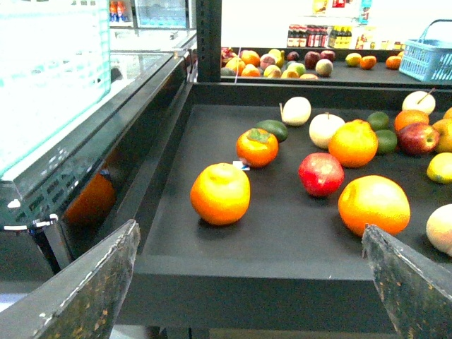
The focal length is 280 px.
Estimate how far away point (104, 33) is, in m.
0.386
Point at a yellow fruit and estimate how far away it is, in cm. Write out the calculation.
Location: (440, 168)
Edges: (438, 153), (438, 183)
Size in the image = 183 - 153 = 30 px
Actual size ≈ 6.3 cm
Distance from the camera = focal length × actual size / size in the image = 280 × 6.3 / 30 = 58.8 cm
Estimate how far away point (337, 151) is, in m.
0.602
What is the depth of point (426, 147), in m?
0.634
